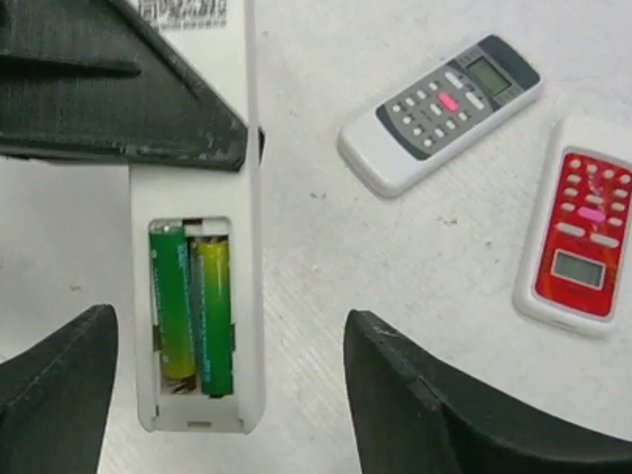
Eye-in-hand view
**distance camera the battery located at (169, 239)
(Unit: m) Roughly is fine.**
0.17 metres

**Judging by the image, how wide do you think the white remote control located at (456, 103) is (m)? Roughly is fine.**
0.05 metres

